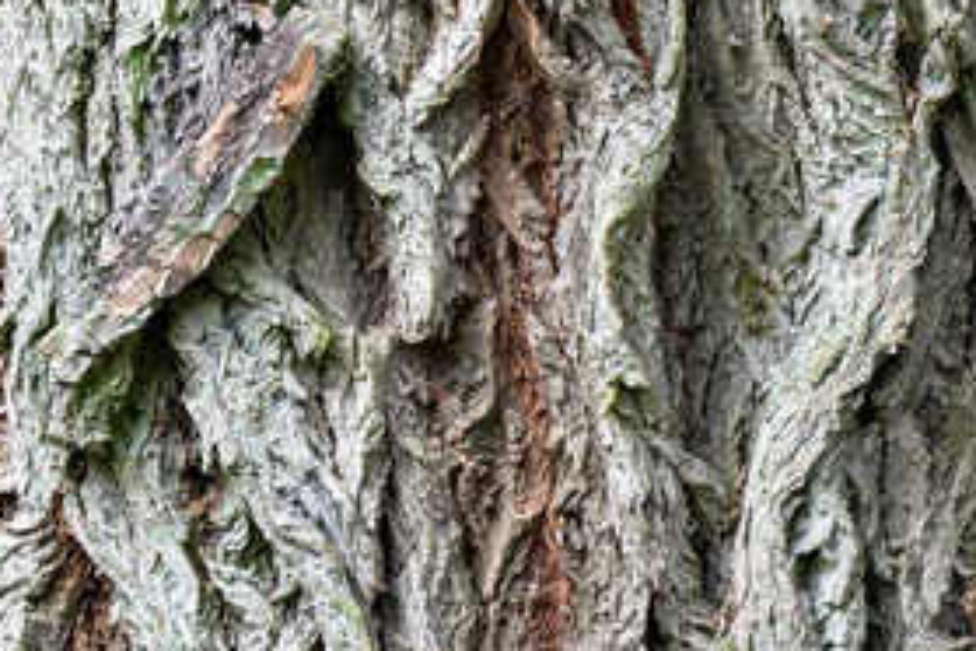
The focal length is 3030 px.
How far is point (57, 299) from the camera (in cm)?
76.7
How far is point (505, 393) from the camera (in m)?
0.768
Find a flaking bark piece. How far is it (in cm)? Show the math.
Location: (187, 215)
Edge pixels: (50, 421), (320, 22)
Span in the image = √((320 - 50)² + (421 - 22)²) = 482 px
True span ≈ 12.0 cm
Depth = focal length · true span / span in the image = 3030 · 12.0 / 482 = 75.4 cm
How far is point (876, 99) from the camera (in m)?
0.765
